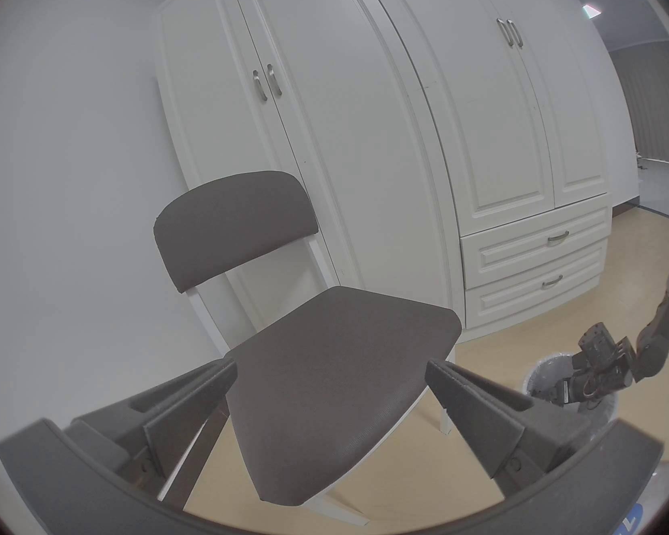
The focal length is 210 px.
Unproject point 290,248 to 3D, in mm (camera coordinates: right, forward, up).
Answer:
(-139, 644, 58)

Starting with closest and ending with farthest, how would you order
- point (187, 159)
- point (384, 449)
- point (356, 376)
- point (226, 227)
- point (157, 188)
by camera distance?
point (356, 376)
point (226, 227)
point (384, 449)
point (187, 159)
point (157, 188)

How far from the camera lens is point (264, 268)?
2.236 ft

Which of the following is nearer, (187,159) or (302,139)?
(302,139)

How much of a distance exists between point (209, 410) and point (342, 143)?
23.60 inches

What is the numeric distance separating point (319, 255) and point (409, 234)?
0.890 ft

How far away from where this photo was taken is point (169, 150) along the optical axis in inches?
29.16

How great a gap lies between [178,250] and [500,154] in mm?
871

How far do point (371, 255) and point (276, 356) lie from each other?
40.0 cm

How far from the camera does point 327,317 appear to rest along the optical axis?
449 millimetres

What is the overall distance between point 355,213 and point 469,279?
17.04 inches

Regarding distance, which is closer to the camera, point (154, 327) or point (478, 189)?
point (478, 189)

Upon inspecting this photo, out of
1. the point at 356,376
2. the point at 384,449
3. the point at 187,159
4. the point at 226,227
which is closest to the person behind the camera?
the point at 356,376

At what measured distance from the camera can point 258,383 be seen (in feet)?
1.030

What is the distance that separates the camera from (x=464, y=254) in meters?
0.587

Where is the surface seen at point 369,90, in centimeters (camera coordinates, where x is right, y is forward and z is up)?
(9.7, 44.7, 47.0)

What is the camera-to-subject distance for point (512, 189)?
0.497 meters

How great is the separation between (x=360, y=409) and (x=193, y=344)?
776 mm

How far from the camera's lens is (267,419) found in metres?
0.244

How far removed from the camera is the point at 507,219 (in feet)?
1.747

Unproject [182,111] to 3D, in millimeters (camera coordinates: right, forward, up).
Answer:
(-514, 494, 525)

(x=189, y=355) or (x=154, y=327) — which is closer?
(x=154, y=327)

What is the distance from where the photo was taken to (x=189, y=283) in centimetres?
39.0
